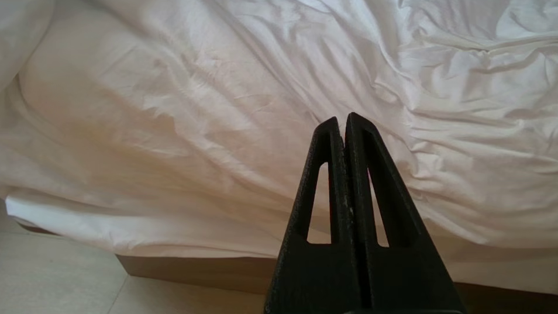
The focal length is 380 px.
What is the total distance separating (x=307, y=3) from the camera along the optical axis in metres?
0.521

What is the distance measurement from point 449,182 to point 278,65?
21.9cm

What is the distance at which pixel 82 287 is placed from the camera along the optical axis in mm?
895

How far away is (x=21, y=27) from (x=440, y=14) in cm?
49.5

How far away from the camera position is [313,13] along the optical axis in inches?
19.12

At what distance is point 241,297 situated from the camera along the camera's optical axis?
2.777 feet

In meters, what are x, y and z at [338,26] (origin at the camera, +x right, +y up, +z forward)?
(0.072, 0.160, 0.461)

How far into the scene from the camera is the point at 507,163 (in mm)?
351

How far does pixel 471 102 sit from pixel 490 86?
3.2 cm

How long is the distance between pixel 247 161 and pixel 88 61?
8.39 inches

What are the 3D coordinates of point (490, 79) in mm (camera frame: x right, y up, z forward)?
(226, 83, 393)

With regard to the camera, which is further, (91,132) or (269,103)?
(91,132)

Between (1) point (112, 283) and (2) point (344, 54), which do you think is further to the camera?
(1) point (112, 283)

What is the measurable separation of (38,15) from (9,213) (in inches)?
15.45

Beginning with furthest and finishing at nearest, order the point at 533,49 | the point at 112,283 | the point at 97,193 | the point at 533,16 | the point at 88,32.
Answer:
the point at 112,283
the point at 97,193
the point at 533,16
the point at 88,32
the point at 533,49

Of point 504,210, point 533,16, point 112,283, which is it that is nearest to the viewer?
point 504,210

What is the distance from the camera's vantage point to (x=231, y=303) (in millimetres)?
841

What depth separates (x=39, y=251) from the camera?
3.178 feet

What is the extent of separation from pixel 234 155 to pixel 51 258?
75.9cm

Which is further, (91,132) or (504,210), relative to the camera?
(91,132)

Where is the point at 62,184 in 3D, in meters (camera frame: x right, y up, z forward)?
(-0.320, -0.041, 0.595)

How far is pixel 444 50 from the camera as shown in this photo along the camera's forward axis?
433 millimetres

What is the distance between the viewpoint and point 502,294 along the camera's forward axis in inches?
29.12
